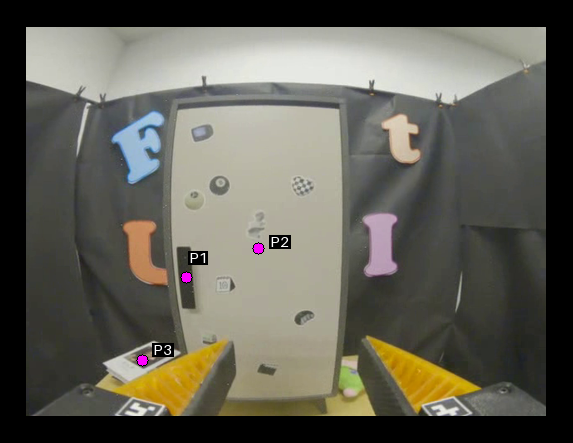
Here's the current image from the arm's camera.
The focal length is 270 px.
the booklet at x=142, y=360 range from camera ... 76.0 cm
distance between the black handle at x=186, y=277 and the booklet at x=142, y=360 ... 52.2 cm
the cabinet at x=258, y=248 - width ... 38.7 cm
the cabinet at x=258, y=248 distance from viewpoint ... 55.5 cm
